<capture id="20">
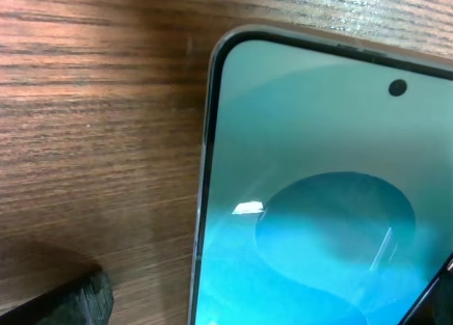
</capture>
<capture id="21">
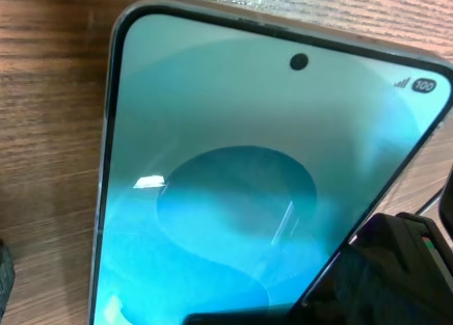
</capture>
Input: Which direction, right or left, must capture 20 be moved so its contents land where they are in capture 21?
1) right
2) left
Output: 2
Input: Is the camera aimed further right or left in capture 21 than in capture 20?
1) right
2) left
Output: 1
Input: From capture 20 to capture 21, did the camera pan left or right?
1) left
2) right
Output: 2
